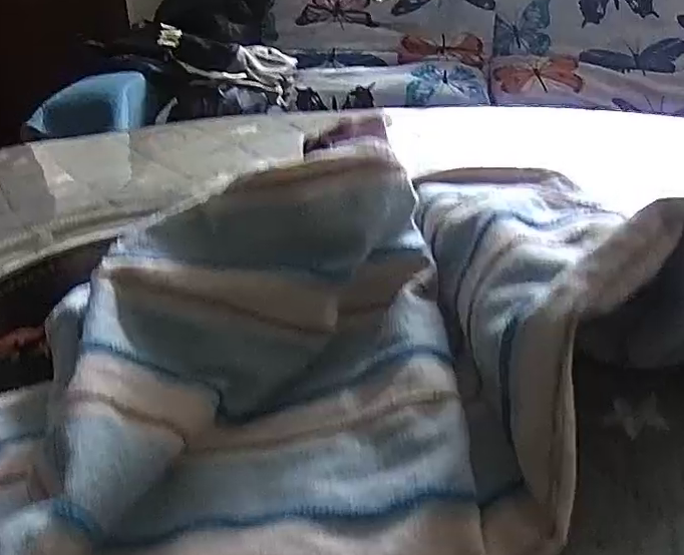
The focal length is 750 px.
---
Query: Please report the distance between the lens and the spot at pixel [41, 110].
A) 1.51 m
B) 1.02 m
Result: A
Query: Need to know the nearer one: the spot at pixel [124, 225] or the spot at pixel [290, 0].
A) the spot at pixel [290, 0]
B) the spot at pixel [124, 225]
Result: B
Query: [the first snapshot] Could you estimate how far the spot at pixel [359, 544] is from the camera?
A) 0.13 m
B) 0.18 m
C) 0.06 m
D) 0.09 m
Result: B
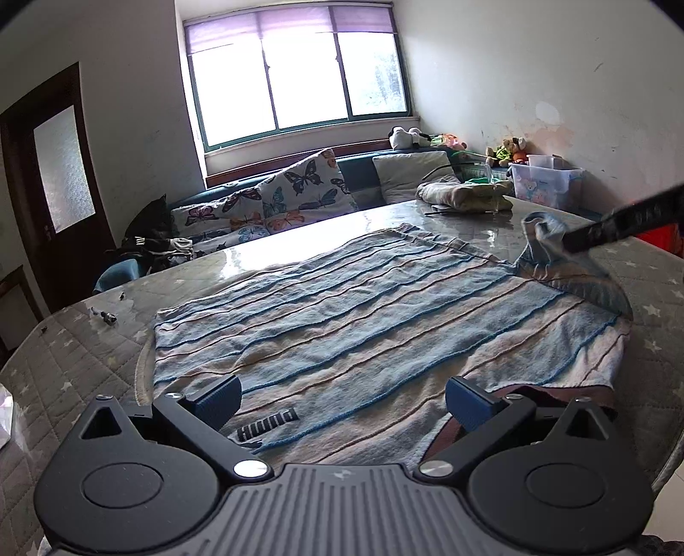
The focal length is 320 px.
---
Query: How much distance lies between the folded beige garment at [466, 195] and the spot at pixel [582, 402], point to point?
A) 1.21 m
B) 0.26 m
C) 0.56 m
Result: C
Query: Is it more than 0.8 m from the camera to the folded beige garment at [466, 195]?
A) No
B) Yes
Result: A
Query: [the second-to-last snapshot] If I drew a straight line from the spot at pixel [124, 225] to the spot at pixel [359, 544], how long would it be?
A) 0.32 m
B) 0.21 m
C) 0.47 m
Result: A
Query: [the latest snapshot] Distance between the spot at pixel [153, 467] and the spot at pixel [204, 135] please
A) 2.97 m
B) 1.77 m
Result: A
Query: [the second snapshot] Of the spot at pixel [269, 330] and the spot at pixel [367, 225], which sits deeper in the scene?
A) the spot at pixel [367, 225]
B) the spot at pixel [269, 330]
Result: A
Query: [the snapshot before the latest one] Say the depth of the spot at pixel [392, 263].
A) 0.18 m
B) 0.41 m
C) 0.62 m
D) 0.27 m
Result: D
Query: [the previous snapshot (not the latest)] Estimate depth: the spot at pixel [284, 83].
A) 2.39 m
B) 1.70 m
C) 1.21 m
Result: B
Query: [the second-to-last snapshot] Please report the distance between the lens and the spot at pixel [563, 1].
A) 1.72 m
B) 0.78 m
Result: A
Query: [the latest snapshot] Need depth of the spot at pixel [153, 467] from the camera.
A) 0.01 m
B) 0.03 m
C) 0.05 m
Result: C
